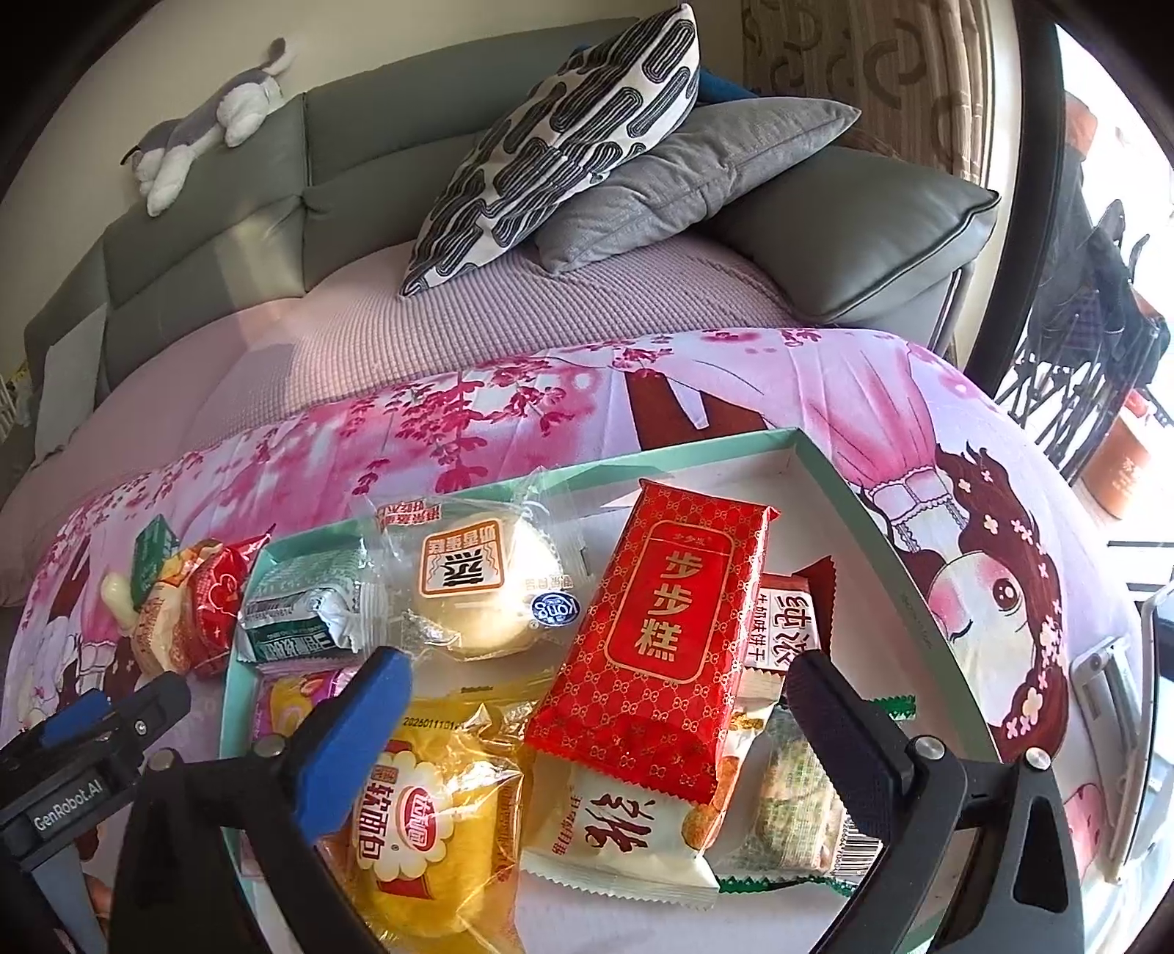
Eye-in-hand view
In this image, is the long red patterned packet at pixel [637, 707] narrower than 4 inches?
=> yes
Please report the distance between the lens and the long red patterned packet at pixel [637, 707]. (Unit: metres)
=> 0.128 metres
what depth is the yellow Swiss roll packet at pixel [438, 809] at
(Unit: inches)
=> 4.1 inches
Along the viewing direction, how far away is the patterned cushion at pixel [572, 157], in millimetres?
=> 323 millimetres
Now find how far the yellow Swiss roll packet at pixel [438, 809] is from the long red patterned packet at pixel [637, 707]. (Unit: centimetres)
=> 6.8 centimetres
